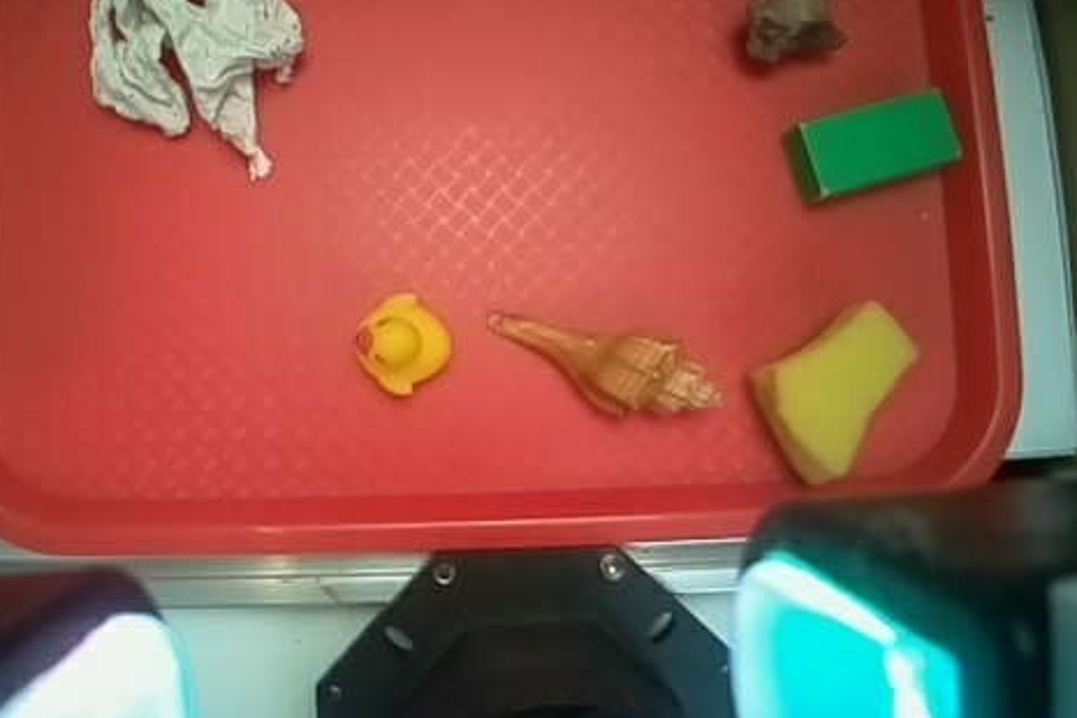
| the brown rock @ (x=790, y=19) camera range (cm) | 27.1 |
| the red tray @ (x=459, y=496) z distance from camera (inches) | 11.2 |
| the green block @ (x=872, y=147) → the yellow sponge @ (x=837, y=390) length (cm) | 9.4 |
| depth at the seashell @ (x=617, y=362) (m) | 0.271 |
